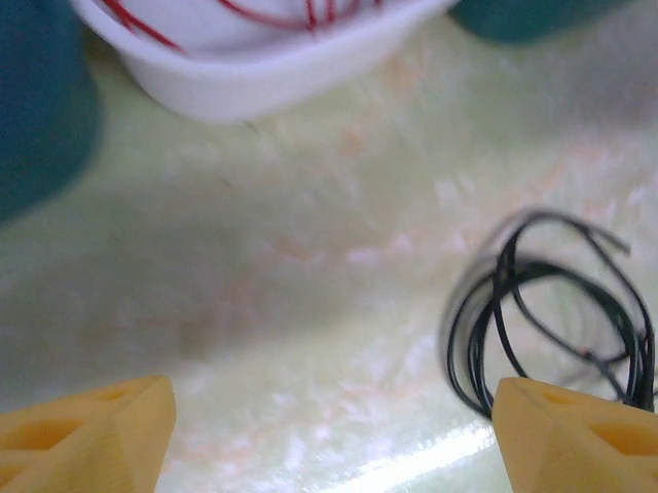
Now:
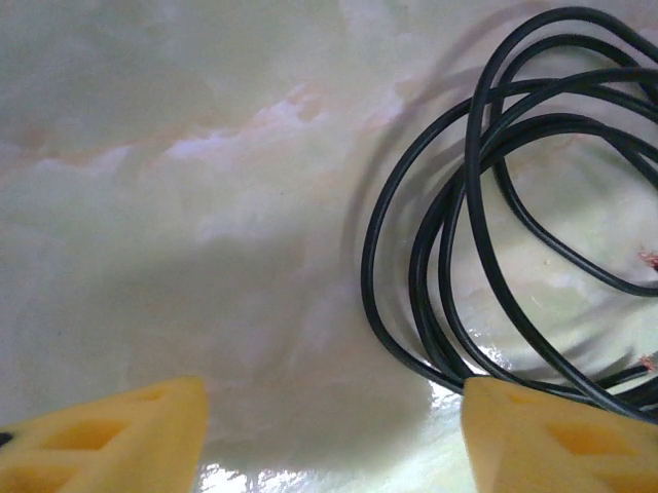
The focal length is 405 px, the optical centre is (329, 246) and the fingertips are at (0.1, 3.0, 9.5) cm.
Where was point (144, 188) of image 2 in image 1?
[333, 275]
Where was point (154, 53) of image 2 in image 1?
[343, 206]
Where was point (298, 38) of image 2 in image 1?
[413, 202]
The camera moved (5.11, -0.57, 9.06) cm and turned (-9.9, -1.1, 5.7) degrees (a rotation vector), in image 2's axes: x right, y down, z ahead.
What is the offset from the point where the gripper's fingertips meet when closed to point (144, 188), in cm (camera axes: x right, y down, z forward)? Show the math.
Same point in image 1: (333, 275)
Lens distortion: small
Corrected for the turn = (333, 275) rotated by (9.9, 1.1, -5.7) degrees = (340, 204)
Parallax in x = 340 - 144 = 196 px
Pixels from centre = 340 - 329 = 11 px
Depth = (focal length · move right - pixels from centre · move ahead) / parallax = (405 · 5.11 - 11 · 9.06) / 196 = (2069.55 - 99.66) / 196 = 1969.89 / 196 = 10.1 cm
Right of the camera = (x - centre x) · depth / focal length = (144 - 329) · 10.1 / 405 = -4.6 cm
Down from the camera = (y - centre y) · depth / focal length = (188 - 246) · 10.1 / 405 = -1.4 cm
Offset = (right, down, depth) - fingertips = (-4.6, -1.4, 10.1) - (0.1, 3.0, 9.5) = (-4.7, -4.4, 0.6) cm
Would closing now pinch that exact spot? no
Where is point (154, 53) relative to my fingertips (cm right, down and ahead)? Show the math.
Same point in image 1: (343, 206)
Lens distortion: small
Corrected for the turn = (343, 206) rotated by (9.9, 1.1, -5.7) degrees = (344, 132)
Parallax in x = 344 - 154 = 190 px
Pixels from centre = 344 - 329 = 15 px
Depth = (focal length · move right - pixels from centre · move ahead) / parallax = (405 · 5.11 - 15 · 9.06) / 190 = (2069.55 - 135.9) / 190 = 1933.65 / 190 = 10.2 cm
Right of the camera = (x - centre x) · depth / focal length = (154 - 329) · 10.2 / 405 = -4.4 cm
Down from the camera = (y - centre y) · depth / focal length = (53 - 246) · 10.2 / 405 = -4.9 cm
Offset = (right, down, depth) - fingertips = (-4.4, -4.9, 10.2) - (0.1, 3.0, 9.5) = (-4.5, -7.9, 0.7) cm
Would closing now pinch that exact spot? no
